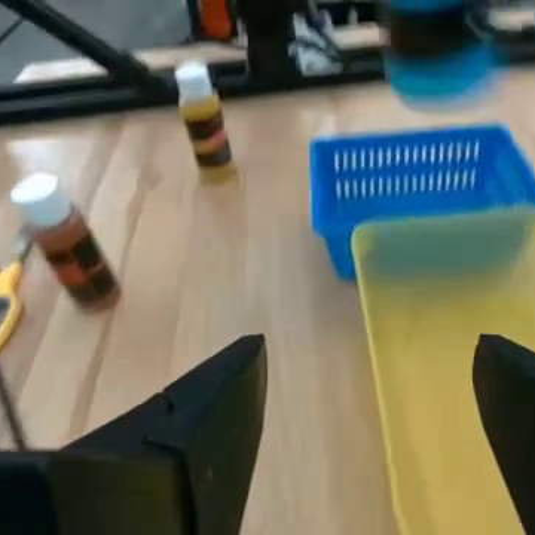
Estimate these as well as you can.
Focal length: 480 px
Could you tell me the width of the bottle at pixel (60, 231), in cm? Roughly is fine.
The bottle at pixel (60, 231): about 3 centimeters.

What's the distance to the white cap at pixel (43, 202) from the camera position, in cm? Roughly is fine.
Somewhere near 28 centimeters.

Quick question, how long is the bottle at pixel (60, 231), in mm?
Estimated 99 millimeters.

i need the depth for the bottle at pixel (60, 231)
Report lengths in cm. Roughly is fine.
About 29 centimeters from the camera.

